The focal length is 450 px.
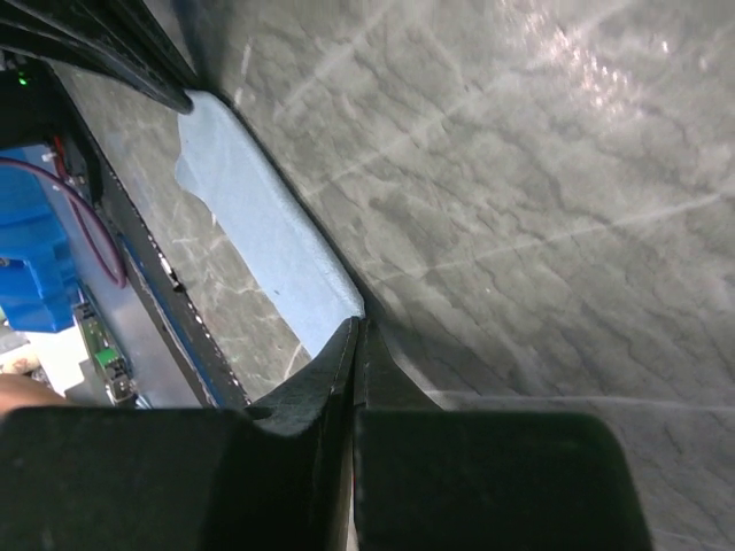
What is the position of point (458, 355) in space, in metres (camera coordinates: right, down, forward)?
(0.024, 0.024, 0.132)

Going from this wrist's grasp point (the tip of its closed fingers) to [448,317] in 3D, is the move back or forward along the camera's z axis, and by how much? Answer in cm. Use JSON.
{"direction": "back", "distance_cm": 2.0}

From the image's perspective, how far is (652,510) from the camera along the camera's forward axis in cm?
10.3

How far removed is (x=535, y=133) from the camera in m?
0.09

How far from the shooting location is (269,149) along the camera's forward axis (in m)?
0.17

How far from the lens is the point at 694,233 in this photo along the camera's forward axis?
0.252 ft

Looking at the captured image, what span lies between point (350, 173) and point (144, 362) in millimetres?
518

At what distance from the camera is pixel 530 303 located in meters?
0.11

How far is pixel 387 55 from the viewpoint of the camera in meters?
0.11

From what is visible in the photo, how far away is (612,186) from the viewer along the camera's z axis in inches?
3.29

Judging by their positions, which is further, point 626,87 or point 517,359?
point 517,359

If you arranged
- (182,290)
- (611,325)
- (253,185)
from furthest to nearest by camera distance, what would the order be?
(182,290)
(253,185)
(611,325)

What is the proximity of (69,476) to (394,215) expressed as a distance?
0.352 feet

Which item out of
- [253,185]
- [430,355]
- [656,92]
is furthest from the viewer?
[253,185]

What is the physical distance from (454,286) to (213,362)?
0.844 feet

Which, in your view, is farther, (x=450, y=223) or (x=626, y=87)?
(x=450, y=223)

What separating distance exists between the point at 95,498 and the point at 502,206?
0.09m

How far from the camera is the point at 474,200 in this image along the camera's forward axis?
108 mm

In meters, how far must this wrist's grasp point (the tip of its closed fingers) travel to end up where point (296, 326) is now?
0.06

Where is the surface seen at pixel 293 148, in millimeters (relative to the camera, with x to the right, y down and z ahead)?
(-28, -43, 155)

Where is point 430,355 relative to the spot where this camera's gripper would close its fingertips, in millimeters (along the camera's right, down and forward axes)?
(22, 7, -7)

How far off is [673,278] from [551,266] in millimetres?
24

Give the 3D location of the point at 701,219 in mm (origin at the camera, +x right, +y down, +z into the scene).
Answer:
(55, -9, 75)

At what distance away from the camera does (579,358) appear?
10.3cm

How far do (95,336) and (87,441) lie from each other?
0.93 m

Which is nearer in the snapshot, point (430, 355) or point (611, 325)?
point (611, 325)

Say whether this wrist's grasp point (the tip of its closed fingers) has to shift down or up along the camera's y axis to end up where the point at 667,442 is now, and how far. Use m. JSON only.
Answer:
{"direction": "down", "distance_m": 0.017}
